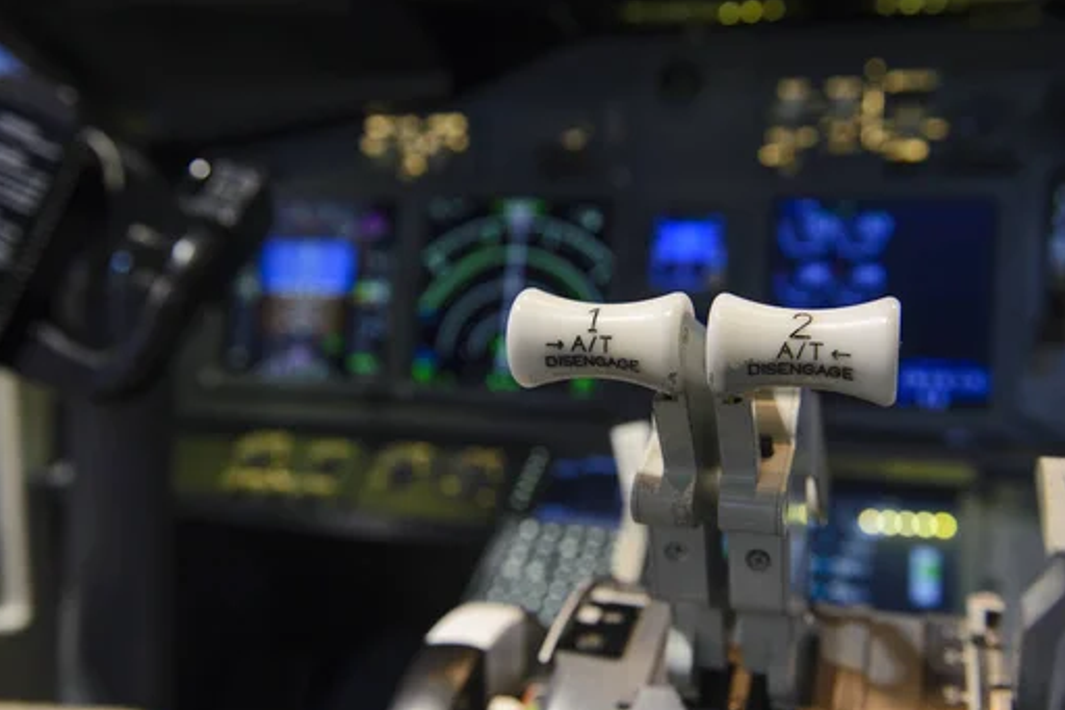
Would the blue display screen located at (907, 273) make it through a 1 ft-wide passage? (Y/N)

Y.

